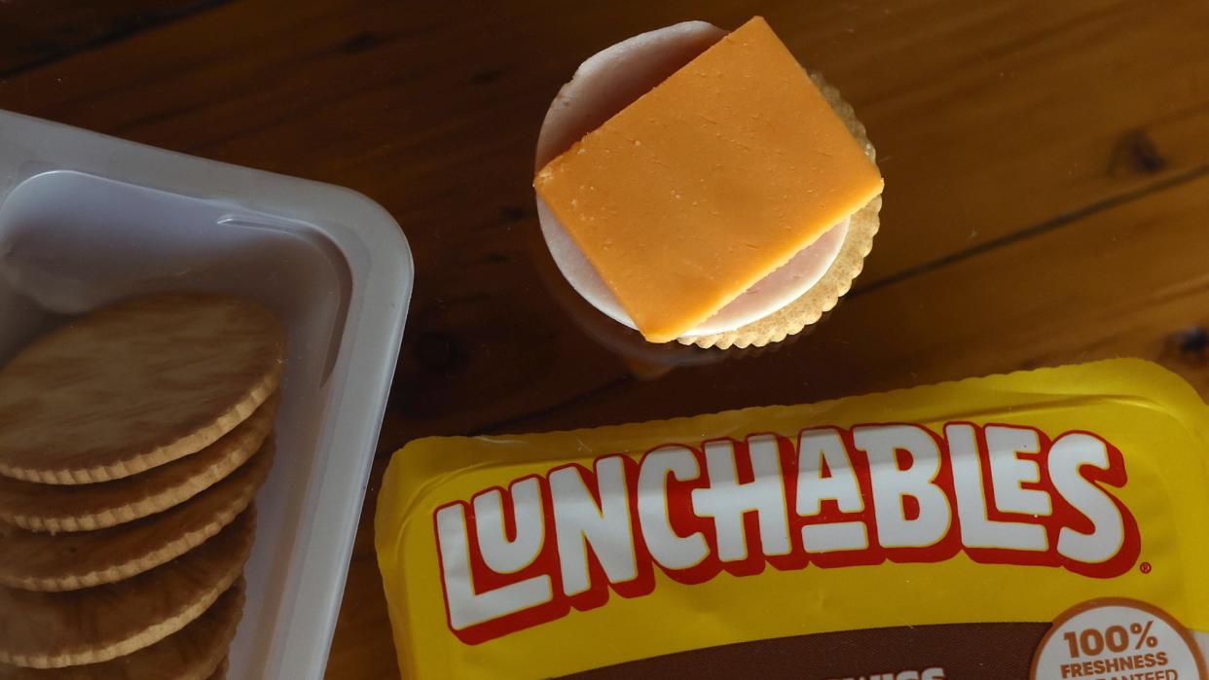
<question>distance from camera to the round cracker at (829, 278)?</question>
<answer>The camera is separated from the round cracker at (829, 278) by 9.4 in.</answer>
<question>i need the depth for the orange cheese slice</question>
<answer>Along the camera's viewing axis, the orange cheese slice is 8.8 in out.</answer>
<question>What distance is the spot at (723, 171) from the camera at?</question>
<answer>The camera sees the spot at (723, 171) at a depth of 8.8 in.</answer>
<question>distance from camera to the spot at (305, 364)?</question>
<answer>Along the camera's viewing axis, the spot at (305, 364) is 9.1 in out.</answer>
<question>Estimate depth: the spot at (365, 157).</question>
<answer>The camera is separated from the spot at (365, 157) by 9.8 in.</answer>
